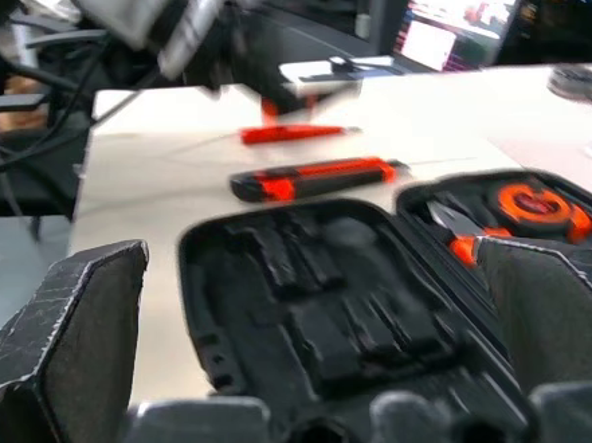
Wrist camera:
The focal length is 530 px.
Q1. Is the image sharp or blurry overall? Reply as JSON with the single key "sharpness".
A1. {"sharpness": "blurry"}

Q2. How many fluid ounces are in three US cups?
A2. Three US cups contain 24 US fluid ounces.

Q3. Looking from the camera, how much further away is point (439,47) than point (534,365)?
A3. Measured from the camera, point (439,47) sits behind point (534,365) by 961 mm.

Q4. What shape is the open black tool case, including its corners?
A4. Each half of the case is roughly rectangular with rounded corners.

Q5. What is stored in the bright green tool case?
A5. The case is black, not green.

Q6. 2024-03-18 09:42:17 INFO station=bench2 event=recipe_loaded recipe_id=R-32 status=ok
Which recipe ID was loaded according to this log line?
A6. The recipe ID that was loaded is R-32.

